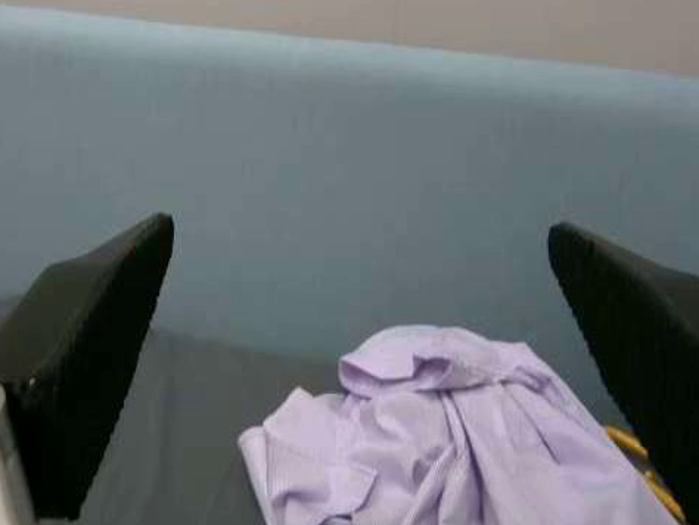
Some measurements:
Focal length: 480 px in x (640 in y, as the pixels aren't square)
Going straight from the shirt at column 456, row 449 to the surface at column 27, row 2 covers 929 mm.
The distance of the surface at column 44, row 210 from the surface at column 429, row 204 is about 646 mm.
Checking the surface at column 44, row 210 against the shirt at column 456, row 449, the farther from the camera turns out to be the surface at column 44, row 210.
